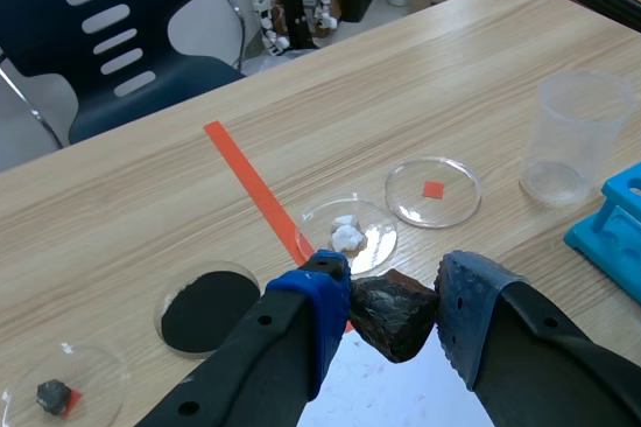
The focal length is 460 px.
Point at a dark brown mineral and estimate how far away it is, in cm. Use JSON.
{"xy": [392, 316], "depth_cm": 13.4}
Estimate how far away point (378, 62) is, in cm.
58.1
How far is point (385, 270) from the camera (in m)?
0.393
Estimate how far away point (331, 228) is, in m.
0.424
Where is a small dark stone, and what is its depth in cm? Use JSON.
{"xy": [53, 397], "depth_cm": 32.3}
